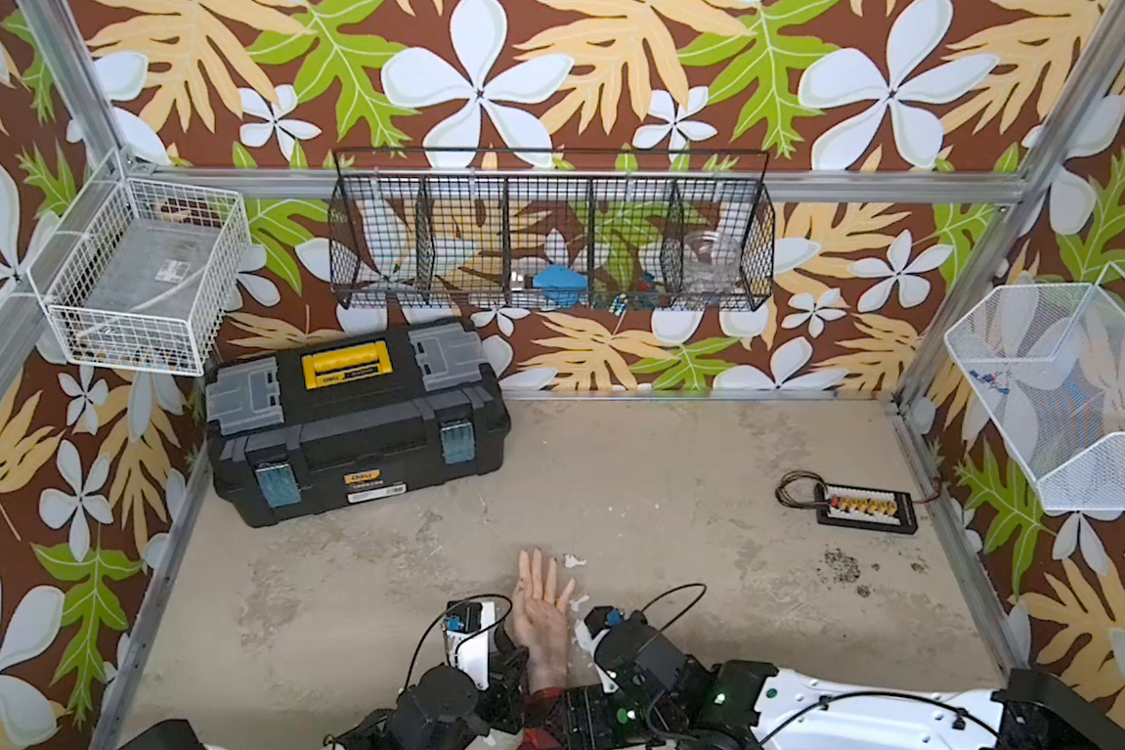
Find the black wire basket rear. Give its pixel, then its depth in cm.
(467, 230), 99.2 cm
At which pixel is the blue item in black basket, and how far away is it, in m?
(563, 286), 0.958 m
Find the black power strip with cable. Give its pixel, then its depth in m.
(867, 508), 1.070 m
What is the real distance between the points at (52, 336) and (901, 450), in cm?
121.6
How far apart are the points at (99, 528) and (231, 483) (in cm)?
16.7
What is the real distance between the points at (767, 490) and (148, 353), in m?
0.871
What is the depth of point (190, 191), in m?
0.924
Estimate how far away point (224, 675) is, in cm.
92.7
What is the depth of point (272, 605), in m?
0.988
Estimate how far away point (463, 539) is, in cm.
105.6
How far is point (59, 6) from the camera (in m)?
0.795
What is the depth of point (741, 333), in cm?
117.2
